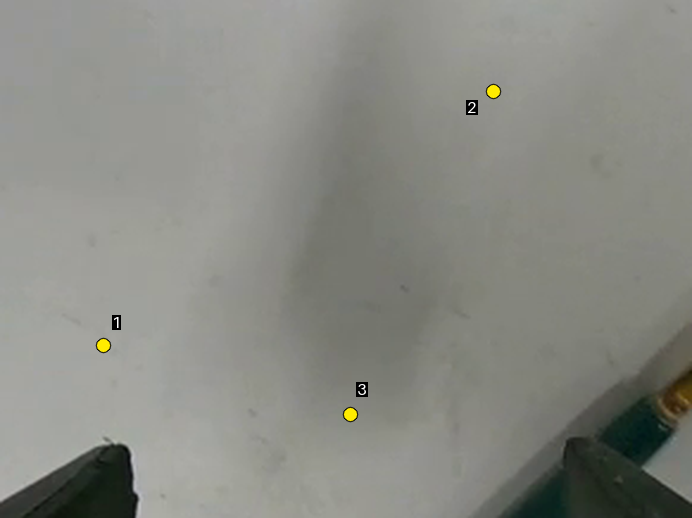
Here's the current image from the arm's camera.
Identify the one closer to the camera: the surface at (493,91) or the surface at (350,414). surface at (493,91)
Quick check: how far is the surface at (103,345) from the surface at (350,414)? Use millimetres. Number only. 62
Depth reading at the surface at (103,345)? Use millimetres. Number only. 227
